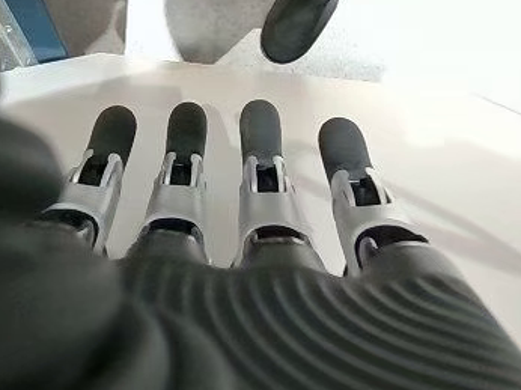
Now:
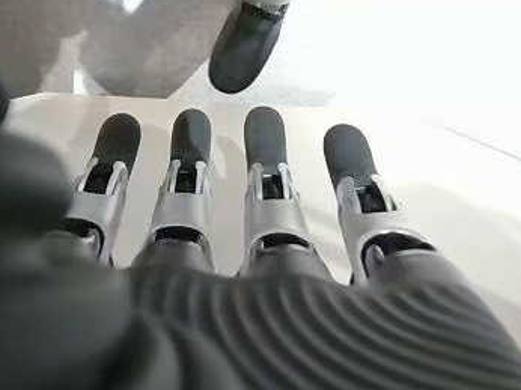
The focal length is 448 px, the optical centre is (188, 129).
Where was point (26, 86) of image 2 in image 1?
[79, 47]
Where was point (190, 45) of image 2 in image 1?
[244, 12]
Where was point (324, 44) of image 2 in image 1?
[383, 17]
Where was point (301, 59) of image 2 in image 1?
[357, 31]
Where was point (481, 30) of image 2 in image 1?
out of view
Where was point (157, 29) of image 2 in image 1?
out of view
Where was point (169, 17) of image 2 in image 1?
out of view
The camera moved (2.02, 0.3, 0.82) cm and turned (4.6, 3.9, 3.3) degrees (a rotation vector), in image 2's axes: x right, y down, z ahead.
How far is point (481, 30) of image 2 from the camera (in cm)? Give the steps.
In image 1: out of view, so can't triangulate
Depth ≈ 50.6 cm
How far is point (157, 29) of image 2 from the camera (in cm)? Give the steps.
In image 1: out of view, so can't triangulate
Depth ≈ 56.8 cm
